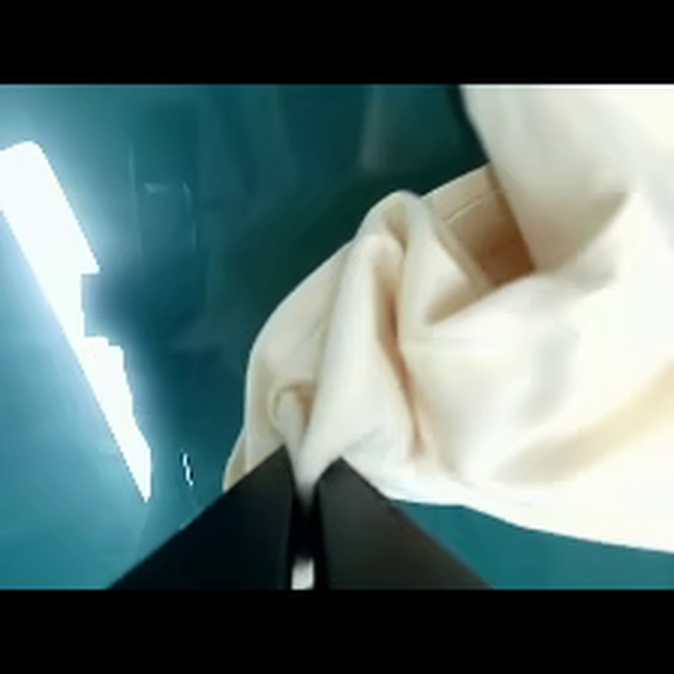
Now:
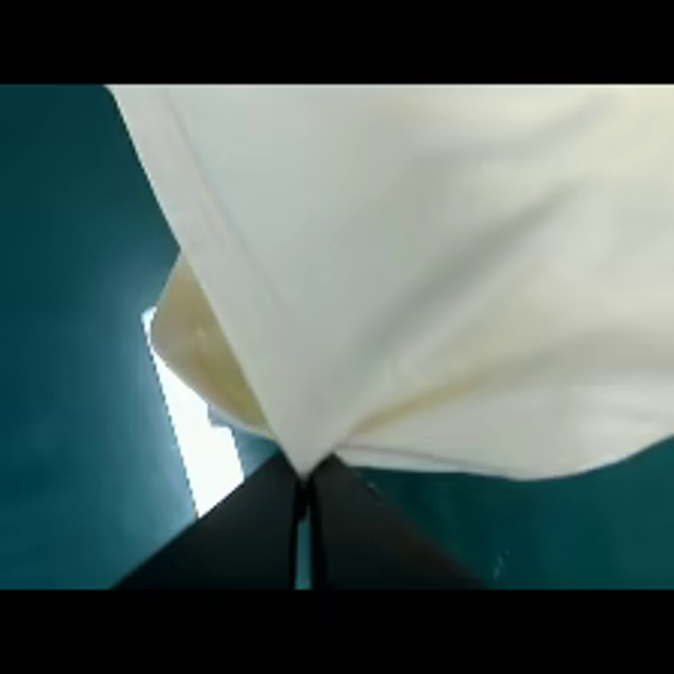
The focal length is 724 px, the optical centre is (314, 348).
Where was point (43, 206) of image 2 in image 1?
out of view
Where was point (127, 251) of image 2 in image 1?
out of view
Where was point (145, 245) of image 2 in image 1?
out of view
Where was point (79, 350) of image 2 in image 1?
out of view
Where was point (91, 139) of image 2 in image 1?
out of view
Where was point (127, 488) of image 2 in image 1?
out of view
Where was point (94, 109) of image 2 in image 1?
out of view
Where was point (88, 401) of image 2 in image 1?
out of view
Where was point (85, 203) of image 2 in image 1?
out of view
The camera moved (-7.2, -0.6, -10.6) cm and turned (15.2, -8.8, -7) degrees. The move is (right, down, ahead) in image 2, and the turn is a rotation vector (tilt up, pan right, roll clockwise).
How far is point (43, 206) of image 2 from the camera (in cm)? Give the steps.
Match in image 1: out of view, so can't triangulate
Depth ≈ 35.3 cm
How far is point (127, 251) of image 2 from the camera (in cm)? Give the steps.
Match in image 1: out of view, so can't triangulate
Depth ≈ 35.3 cm
